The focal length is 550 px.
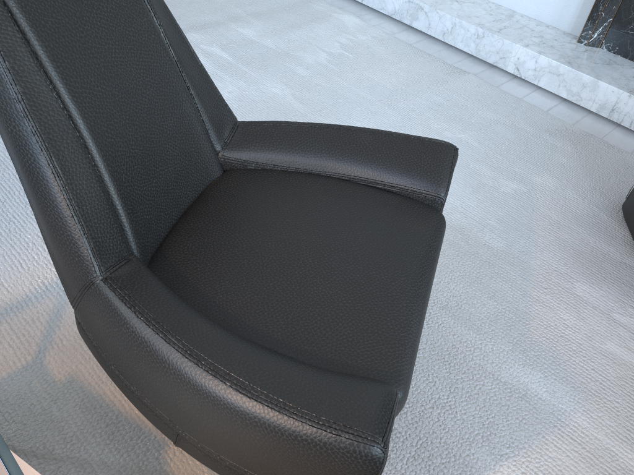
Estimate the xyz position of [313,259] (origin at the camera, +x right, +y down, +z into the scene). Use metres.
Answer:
(-0.01, 0.09, 1.06)

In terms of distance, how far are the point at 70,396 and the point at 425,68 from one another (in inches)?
80.5

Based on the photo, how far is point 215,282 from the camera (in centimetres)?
100

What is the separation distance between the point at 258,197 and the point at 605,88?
1.84 m

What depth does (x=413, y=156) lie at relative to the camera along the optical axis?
1262 millimetres

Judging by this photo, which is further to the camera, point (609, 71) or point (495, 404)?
point (609, 71)

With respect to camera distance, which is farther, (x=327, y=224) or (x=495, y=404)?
(x=495, y=404)

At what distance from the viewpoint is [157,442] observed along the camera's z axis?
1127 mm

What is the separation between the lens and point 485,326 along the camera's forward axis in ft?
4.75

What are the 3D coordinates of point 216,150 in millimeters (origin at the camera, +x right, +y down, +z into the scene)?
(-227, -147, 1240)

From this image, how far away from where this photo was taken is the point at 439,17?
2757mm

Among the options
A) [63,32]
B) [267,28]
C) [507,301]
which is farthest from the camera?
[267,28]

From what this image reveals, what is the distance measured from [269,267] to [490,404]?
0.64 metres

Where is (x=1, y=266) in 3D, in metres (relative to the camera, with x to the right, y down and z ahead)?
(-0.82, 0.13, 1.42)

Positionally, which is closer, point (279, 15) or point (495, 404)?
point (495, 404)

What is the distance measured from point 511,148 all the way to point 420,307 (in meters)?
1.33

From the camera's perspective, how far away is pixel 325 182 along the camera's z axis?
1.25 metres

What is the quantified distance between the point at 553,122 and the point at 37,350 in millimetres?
2086

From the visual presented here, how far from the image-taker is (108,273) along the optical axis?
0.91m

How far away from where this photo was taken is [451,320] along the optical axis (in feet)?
4.75

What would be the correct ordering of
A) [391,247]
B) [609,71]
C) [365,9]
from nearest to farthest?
[391,247] < [609,71] < [365,9]

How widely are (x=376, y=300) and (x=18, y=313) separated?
2.91ft

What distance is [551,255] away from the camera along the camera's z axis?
1701 millimetres
